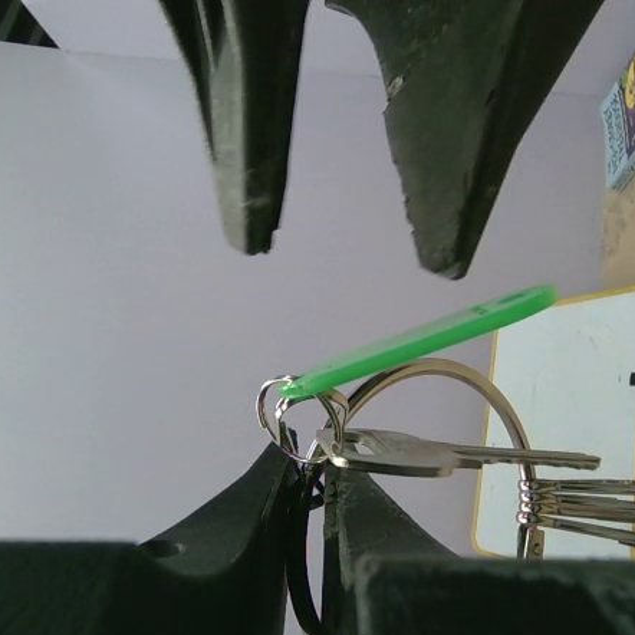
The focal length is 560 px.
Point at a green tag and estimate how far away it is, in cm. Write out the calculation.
Location: (382, 355)
Edges: (280, 392), (556, 292)
Size in the image = √((556 - 280)² + (392 - 292)²) = 294 px
Physical size ≈ 4.7 cm
Depth = focal length × physical size / size in the image = 560 × 4.7 / 294 = 9.0 cm
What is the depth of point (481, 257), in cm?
78.5
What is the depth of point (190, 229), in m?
0.811
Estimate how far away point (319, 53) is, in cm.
86.5
